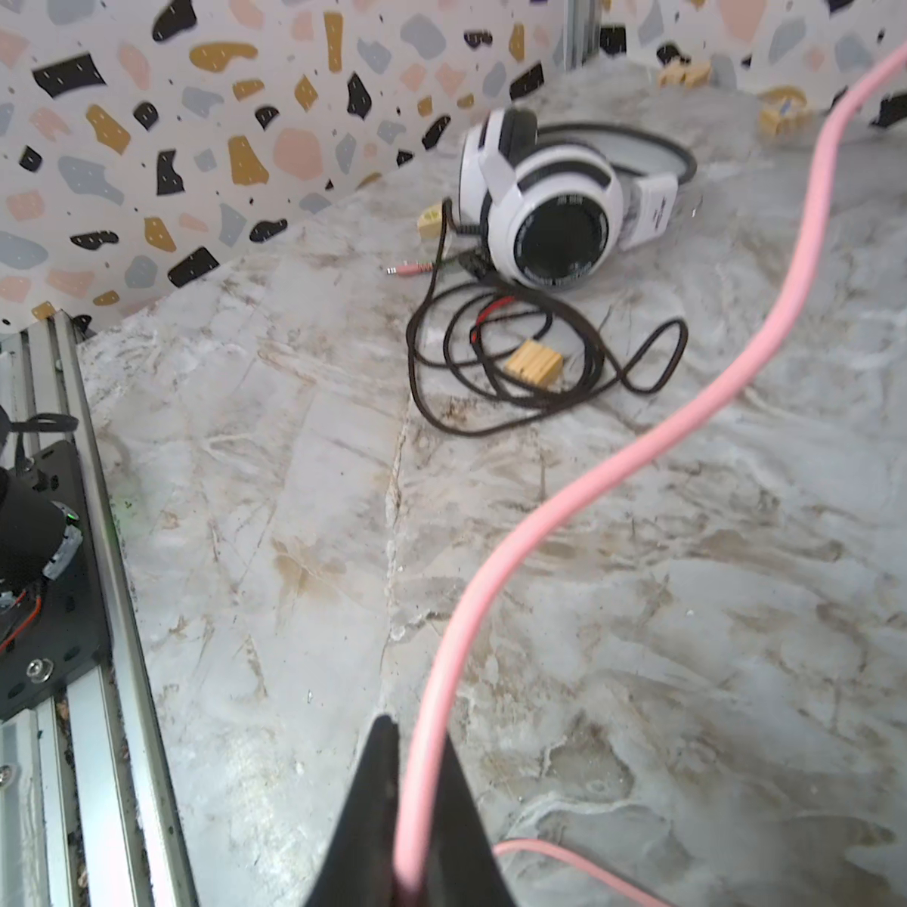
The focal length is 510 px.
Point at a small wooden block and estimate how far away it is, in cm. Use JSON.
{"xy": [537, 363], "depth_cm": 35.6}
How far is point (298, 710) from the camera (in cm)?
27.1
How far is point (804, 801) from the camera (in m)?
0.209
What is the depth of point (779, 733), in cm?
22.3
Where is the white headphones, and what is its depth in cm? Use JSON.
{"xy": [552, 205], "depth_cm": 34.6}
